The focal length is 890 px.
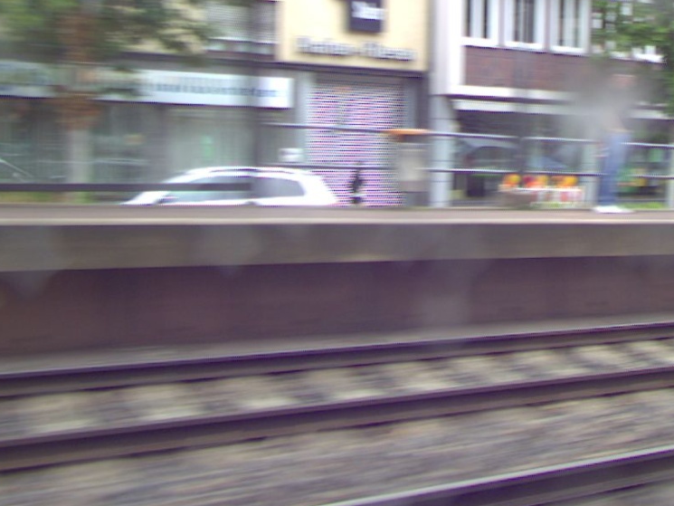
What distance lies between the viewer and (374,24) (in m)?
21.6

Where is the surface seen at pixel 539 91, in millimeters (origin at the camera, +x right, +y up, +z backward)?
(5355, 4061, -22868)

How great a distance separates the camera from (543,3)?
917 inches

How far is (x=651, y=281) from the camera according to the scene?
10455 mm

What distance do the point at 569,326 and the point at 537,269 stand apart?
1.59 metres

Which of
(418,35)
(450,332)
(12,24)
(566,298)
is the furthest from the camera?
(418,35)

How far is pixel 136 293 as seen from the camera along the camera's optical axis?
7902mm

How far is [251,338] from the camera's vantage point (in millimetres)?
7910

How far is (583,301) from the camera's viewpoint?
9.93 metres

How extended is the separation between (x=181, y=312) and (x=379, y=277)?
1.97 metres

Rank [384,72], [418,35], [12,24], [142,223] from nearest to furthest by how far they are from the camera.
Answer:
1. [142,223]
2. [12,24]
3. [418,35]
4. [384,72]

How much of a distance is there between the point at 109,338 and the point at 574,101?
59.8 feet

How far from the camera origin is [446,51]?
2146 cm

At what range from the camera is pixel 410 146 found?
1039cm

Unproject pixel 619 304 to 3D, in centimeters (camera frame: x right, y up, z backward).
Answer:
(324, -58, -1000)

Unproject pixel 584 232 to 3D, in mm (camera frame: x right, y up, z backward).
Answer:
(2589, 202, -9073)

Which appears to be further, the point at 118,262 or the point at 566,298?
the point at 566,298

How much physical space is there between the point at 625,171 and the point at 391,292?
4.35 meters

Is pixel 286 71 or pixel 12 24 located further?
pixel 286 71

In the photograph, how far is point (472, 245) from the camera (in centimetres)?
874

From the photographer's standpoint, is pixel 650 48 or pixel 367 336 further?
pixel 650 48

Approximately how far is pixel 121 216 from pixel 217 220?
77 centimetres

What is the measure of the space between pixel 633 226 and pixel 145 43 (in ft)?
43.1
